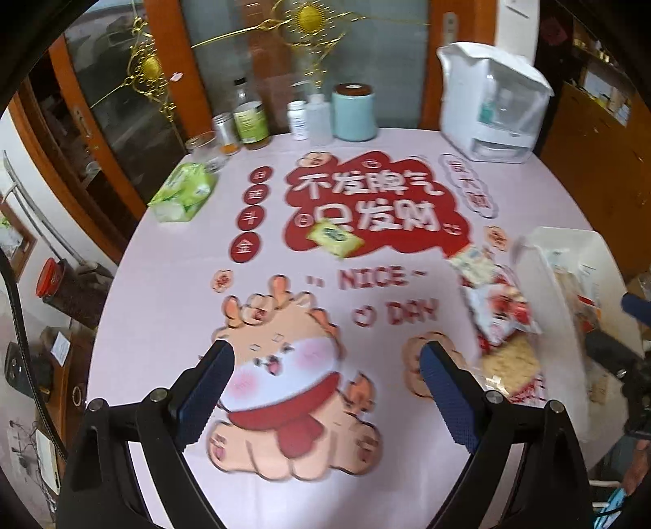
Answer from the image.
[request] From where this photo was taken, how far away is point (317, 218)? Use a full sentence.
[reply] Point (317, 218) is at a depth of 0.413 m.
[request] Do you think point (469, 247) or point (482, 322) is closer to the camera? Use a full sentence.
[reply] In this photo, of point (469, 247) and point (482, 322), the one closer to the camera is point (482, 322).
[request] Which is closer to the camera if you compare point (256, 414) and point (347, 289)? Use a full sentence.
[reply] Measured from the camera, the closer of point (256, 414) and point (347, 289) is point (256, 414).
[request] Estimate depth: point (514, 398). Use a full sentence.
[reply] Relative to the camera, point (514, 398) sits at a depth of 0.228 m.
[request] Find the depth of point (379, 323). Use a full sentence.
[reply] Measured from the camera, point (379, 323) is 0.308 m away.
